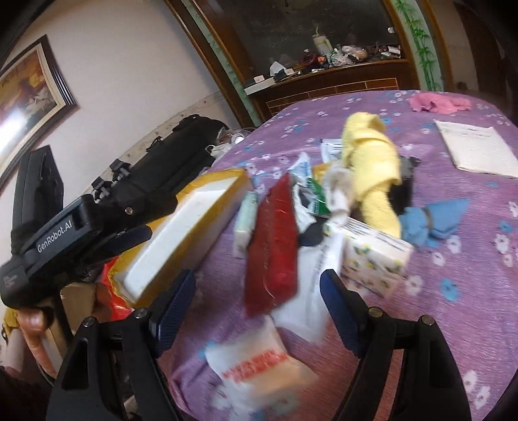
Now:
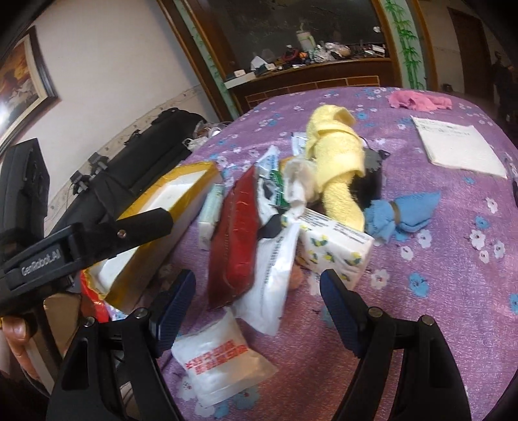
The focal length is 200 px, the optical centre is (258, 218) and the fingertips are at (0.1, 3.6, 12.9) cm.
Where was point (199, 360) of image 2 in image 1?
[237, 369]
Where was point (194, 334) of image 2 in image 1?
[231, 343]
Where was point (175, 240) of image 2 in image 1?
[207, 248]
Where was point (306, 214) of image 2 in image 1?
[348, 223]
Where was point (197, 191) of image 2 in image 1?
[228, 199]
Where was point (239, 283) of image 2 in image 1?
[281, 292]
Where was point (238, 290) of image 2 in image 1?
[280, 299]
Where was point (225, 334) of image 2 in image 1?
[265, 343]
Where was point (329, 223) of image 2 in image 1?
[371, 231]
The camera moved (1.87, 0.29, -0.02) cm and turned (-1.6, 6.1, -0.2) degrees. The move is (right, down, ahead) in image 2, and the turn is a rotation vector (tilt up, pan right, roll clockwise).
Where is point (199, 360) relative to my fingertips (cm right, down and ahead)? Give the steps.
In image 1: (237, 369)
Lens distortion: too large to triangulate
Depth ≈ 13.3 cm
Right of the camera ≈ -5.0 cm
Down from the camera ≈ 12.2 cm
Offset = (right, down, depth) - fingertips = (-5.0, 12.2, 13.3) - (0.1, 3.6, 12.9) = (-5.1, 8.6, 0.4) cm
Is that point where the fingertips would close? no
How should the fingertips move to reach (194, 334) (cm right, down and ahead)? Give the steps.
In image 1: (231, 343)
Lens distortion: too large to triangulate
Depth ≈ 15.4 cm
Right of the camera ≈ -5.9 cm
Down from the camera ≈ 10.7 cm
Offset = (right, down, depth) - fingertips = (-5.9, 10.7, 15.4) - (0.1, 3.6, 12.9) = (-6.0, 7.1, 2.5) cm
Is that point where the fingertips would close? no
